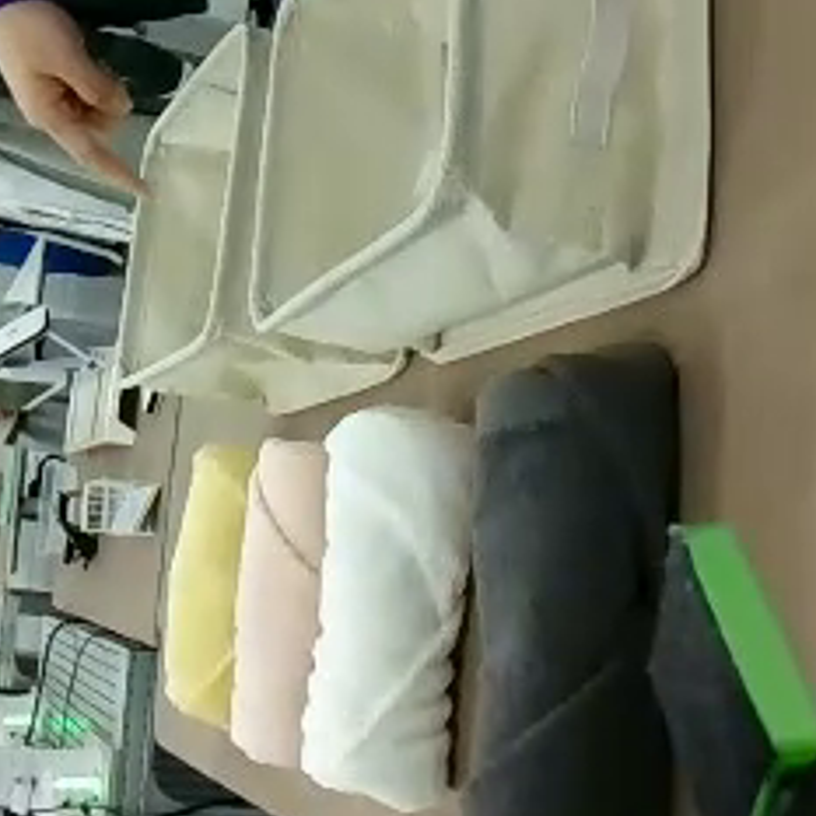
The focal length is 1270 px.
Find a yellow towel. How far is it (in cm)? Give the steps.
Location: (201, 576)
Endpoints: (192, 713), (218, 445)
Apparent size = √((218 - 192)² + (713 - 445)²) = 269 px
True size ≈ 21.1 cm
Depth = focal length · true size / apparent size = 1270 · 21.1 / 269 = 99.6 cm
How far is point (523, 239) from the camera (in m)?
0.510
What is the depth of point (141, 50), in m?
2.149
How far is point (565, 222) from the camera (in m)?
0.514
